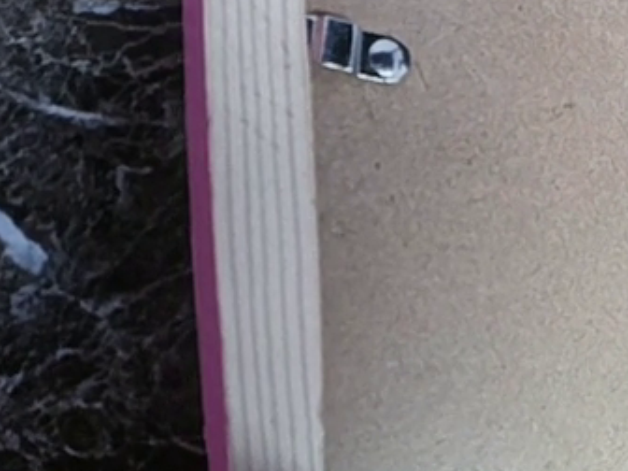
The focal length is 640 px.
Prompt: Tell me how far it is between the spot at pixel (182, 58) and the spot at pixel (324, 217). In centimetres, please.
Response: approx. 3.4cm

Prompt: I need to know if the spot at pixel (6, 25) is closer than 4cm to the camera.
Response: no

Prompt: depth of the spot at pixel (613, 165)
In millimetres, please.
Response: approx. 117mm

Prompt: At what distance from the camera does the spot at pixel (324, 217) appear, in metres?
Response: approx. 0.099m

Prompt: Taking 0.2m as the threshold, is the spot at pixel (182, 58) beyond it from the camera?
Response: no

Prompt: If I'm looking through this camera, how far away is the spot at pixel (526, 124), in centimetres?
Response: approx. 11.0cm

